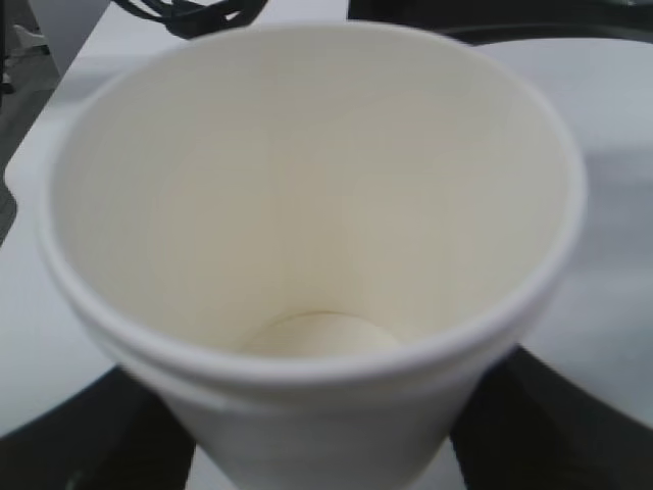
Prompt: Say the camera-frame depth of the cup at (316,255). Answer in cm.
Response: 13.8

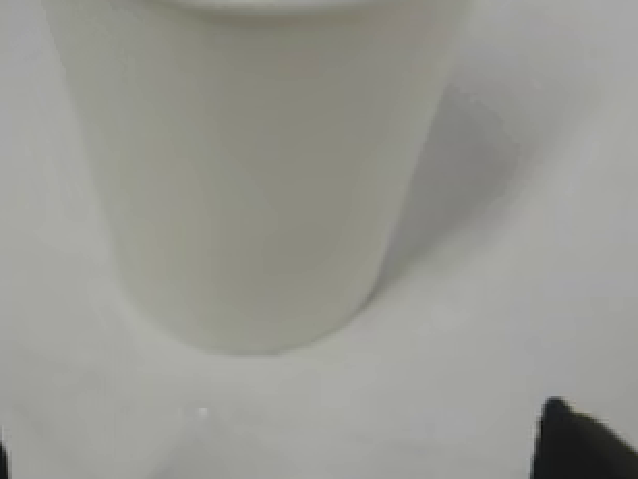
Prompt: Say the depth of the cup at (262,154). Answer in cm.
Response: 14.5

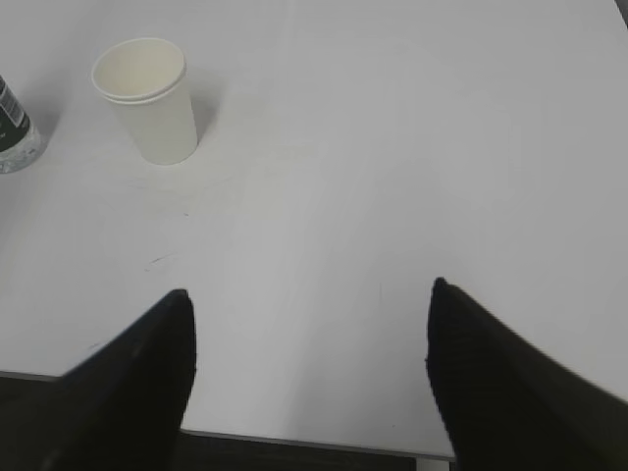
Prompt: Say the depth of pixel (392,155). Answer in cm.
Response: 44.6

